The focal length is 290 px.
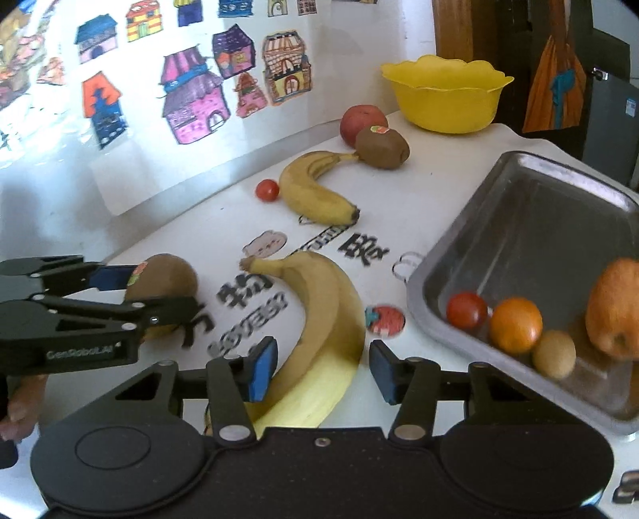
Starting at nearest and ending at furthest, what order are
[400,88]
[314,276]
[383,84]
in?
[314,276] < [400,88] < [383,84]

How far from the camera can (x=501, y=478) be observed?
3.8 cm

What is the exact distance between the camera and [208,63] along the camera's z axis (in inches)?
9.92

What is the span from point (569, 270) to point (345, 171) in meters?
0.263

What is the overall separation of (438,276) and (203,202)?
272 mm

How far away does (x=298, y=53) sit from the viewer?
324 mm

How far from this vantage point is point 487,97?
320 millimetres

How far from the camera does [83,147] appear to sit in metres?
0.204

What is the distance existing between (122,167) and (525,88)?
91.0cm

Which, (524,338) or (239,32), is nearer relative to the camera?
(524,338)

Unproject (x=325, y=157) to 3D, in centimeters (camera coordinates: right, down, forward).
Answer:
(0.4, -13.6, 32.7)

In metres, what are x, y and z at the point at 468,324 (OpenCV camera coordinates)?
(0.085, 0.029, 0.158)

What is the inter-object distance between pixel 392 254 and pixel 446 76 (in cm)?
43.8

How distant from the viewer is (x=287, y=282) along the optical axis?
0.690ft

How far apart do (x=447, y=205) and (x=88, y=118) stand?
1.207ft

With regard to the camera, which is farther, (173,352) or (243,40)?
(243,40)

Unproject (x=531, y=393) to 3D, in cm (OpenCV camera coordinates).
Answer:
(5.8, 3.2, 6.3)

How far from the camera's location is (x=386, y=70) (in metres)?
0.411

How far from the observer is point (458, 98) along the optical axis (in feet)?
1.069

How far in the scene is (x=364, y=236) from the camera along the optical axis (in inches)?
9.75

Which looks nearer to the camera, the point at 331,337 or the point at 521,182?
the point at 331,337

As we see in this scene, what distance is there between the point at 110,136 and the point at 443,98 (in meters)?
0.412

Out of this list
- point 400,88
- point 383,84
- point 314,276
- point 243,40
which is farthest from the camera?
point 383,84
